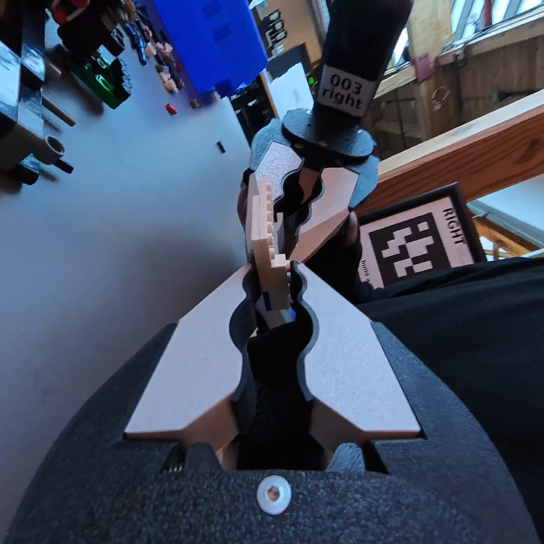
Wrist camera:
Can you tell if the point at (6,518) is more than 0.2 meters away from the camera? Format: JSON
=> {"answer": false}
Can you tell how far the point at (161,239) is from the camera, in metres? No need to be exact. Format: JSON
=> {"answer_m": 0.20}
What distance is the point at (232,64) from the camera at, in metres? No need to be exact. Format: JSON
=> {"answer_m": 0.40}
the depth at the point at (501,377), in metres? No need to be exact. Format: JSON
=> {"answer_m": 0.22}
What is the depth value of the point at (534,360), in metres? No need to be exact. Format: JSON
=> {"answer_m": 0.22}
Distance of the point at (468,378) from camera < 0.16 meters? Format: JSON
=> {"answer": false}
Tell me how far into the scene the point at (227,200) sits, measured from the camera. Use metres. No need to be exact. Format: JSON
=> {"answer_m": 0.37}
